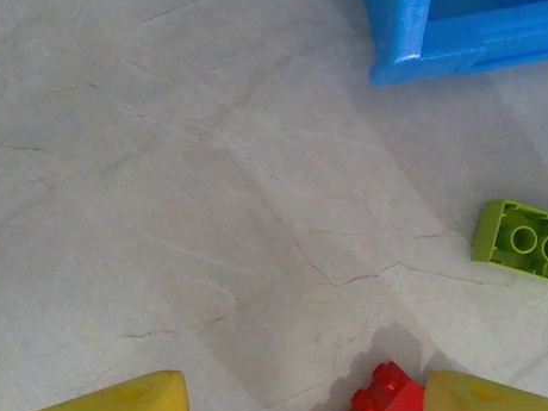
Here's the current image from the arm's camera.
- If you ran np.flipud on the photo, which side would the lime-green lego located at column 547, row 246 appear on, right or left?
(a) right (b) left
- (a) right
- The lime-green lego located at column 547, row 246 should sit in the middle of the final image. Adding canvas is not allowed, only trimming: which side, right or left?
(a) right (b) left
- (b) left
